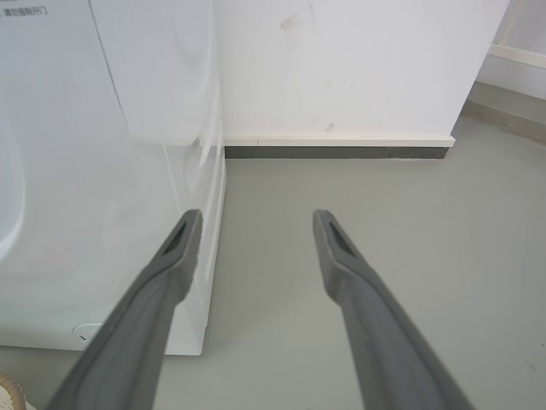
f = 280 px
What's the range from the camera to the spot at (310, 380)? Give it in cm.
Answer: 43.5 cm or so.
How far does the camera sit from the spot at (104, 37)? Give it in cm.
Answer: The camera is 13.7 cm from the spot at (104, 37).
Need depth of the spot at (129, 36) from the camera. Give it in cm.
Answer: Approximately 16.9 cm.
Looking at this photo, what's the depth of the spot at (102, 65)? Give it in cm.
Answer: About 14.1 cm from the camera.
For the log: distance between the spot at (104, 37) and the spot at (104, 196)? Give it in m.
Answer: It's about 0.109 m.
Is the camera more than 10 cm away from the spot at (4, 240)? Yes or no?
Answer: Yes
